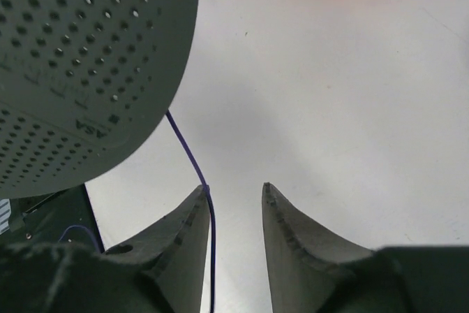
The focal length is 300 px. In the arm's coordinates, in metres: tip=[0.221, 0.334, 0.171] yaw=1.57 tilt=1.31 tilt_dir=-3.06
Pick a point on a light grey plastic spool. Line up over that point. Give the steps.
Light grey plastic spool: pixel (66, 53)
Where the gripper would land: (281, 236)
Error right in the image ≈ -0.020 m
Error up in the image ≈ 0.012 m
Image right, in the arm's axes = (cos(yaw), sin(yaw)) = (cos(1.57), sin(1.57)) = (0.001, 1.000)
Image up, in the arm's axes = (-sin(yaw), cos(yaw)) = (-1.000, 0.001)
Move = error right × image right + error up × image up = -0.020 × (0.001, 1.000) + 0.012 × (-1.000, 0.001) = (-0.012, -0.020) m
Goal = tip + move = (0.221, 0.334) + (-0.012, -0.020) = (0.209, 0.314) m
Length of the move = √((-0.012)² + (-0.020)²) = 0.023 m
Already lined up (within 0.02 m)? 0.023 ≥ 0.02, so no
